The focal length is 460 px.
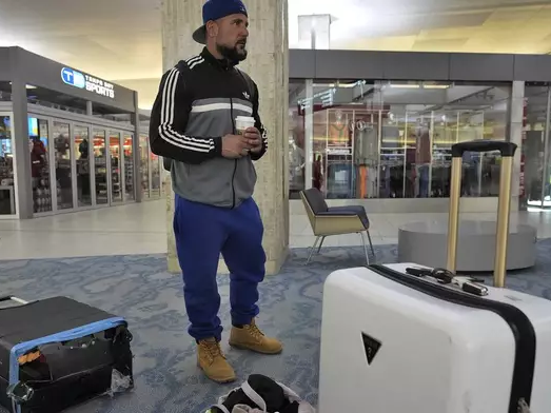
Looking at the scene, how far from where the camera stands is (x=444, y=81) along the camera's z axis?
986 cm

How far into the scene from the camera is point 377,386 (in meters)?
1.18

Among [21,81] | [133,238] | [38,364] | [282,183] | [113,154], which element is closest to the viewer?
[38,364]

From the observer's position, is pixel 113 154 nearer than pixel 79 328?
No

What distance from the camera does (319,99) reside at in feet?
32.1

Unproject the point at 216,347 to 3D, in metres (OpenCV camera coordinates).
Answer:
(-0.27, 0.64, 2.07)

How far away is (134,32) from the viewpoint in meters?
9.73

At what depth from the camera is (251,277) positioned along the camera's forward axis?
220cm

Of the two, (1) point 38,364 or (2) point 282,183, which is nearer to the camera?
(1) point 38,364

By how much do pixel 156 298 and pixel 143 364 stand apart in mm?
1161

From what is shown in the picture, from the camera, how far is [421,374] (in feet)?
3.44

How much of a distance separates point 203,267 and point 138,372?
0.62 meters

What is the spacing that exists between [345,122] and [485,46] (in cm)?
451

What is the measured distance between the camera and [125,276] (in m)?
4.02

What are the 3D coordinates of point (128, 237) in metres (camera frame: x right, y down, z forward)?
(-2.07, 0.44, 6.38)

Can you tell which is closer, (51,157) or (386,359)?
(386,359)

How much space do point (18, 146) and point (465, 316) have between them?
31.7 feet

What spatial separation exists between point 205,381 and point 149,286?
72.4 inches

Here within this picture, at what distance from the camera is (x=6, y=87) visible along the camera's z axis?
8.86m

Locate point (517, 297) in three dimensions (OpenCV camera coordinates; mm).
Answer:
(611, 230, 1158)

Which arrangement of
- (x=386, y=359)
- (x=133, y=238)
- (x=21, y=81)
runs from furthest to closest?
(x=21, y=81) → (x=133, y=238) → (x=386, y=359)

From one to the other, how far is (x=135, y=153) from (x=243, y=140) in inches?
493

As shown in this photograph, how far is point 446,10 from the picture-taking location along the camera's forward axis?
28.1ft
